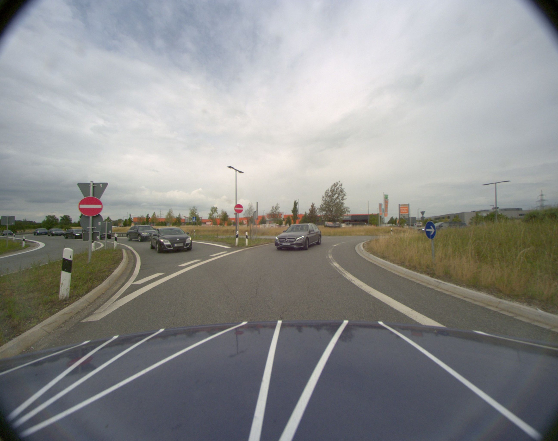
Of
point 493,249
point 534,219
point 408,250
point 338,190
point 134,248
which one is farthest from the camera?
point 338,190

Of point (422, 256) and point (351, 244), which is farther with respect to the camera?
point (351, 244)

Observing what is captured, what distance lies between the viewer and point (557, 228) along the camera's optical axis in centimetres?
760

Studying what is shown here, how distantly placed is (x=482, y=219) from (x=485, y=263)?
65.0m

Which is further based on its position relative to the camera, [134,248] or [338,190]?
[338,190]

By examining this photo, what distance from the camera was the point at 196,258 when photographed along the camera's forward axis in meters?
9.55

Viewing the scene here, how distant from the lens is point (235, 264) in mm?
7894

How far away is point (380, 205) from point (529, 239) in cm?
7102

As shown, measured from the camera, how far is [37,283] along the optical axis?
5.29 meters

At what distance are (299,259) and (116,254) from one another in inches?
387

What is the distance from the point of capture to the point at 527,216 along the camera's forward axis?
1026 centimetres

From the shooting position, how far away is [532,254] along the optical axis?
5.59 meters

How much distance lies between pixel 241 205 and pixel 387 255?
11.0m

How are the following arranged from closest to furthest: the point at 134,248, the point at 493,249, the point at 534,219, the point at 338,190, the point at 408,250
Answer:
the point at 493,249
the point at 408,250
the point at 534,219
the point at 134,248
the point at 338,190

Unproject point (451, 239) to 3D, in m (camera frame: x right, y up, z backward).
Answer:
(7.65, -0.74, -8.77)

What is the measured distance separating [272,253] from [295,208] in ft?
115

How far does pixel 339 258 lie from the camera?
8.43m

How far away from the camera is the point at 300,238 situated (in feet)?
34.8

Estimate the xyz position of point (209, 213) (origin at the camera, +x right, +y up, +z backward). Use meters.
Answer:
(-17.71, 2.31, -49.05)

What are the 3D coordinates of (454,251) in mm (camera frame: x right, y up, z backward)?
(6296, -1055, -7084)

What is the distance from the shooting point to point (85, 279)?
4.87m

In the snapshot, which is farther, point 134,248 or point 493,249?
point 134,248

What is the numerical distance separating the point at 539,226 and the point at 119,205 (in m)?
17.8
